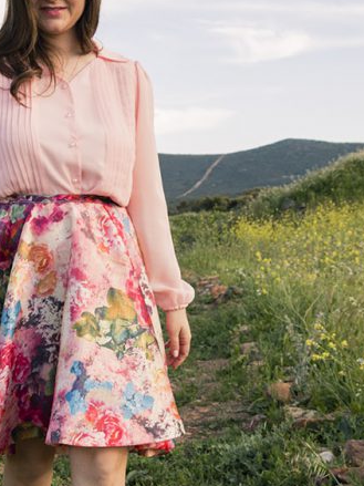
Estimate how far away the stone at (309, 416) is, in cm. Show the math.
Opposite edges: (284, 411), (333, 420)
True size ≈ 26.8 cm
Size in the image = sqrt((333 - 284)^2 + (420 - 411)^2) = 50 px
Focal length ≈ 860 px
Depth = focal length * true size / size in the image = 860 * 26.8 / 50 = 461.0 cm
